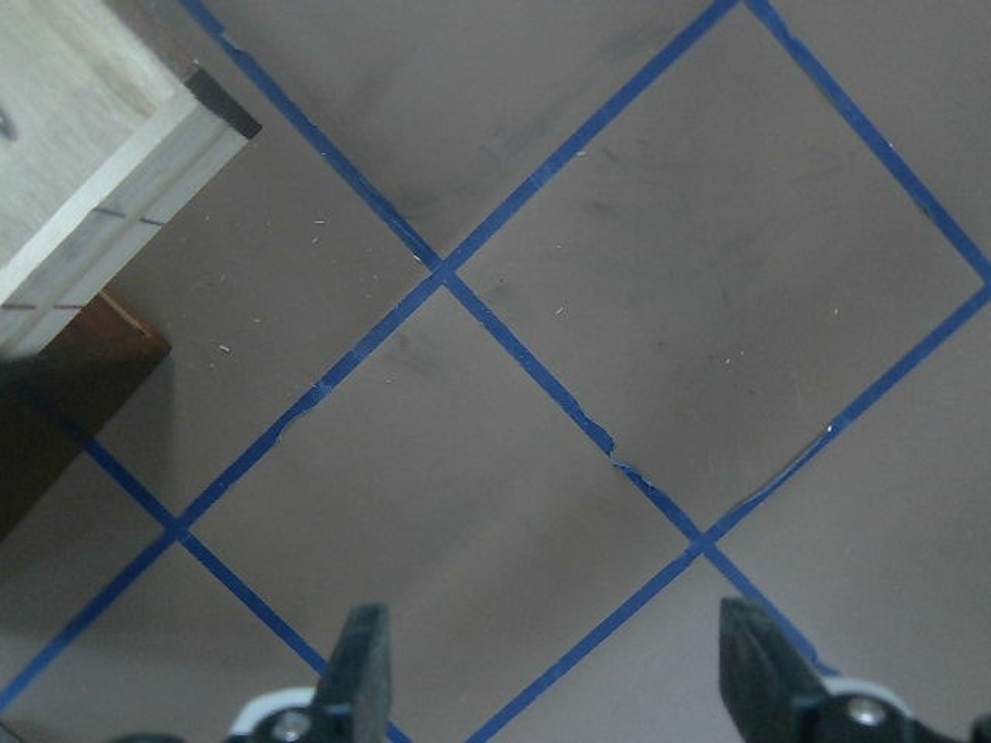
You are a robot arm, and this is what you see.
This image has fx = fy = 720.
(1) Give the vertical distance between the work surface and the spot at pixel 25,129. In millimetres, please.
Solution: 122 mm
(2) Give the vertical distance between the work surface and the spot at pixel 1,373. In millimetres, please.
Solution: 143 mm
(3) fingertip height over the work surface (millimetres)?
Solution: 290 mm
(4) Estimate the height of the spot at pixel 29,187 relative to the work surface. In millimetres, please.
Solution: 123 mm
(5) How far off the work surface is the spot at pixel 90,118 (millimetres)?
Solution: 121 mm
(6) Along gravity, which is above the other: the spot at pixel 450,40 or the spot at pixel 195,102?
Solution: the spot at pixel 195,102
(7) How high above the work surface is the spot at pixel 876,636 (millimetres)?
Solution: 0 mm
